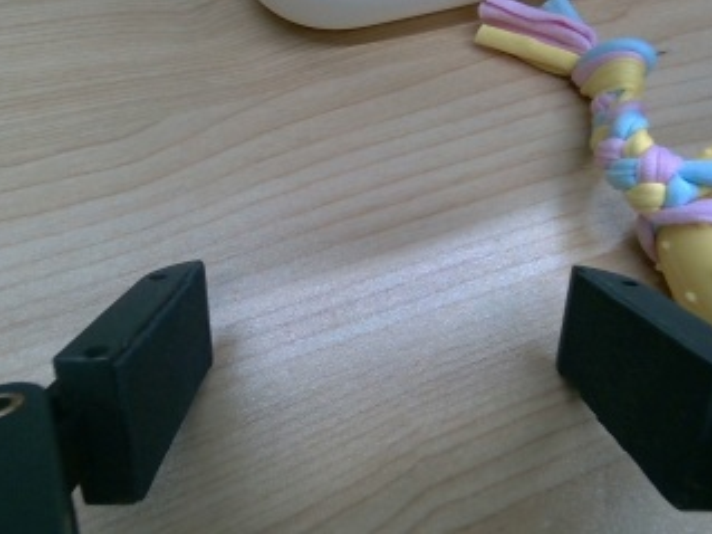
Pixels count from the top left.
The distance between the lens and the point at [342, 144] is 13.2 cm.
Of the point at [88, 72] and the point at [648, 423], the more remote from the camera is the point at [88, 72].
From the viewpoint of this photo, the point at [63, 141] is 12.9 cm away.
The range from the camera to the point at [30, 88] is 13.8 cm.
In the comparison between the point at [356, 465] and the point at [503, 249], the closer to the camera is the point at [356, 465].
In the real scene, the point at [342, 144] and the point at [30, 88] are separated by 9.4 cm, point to point.
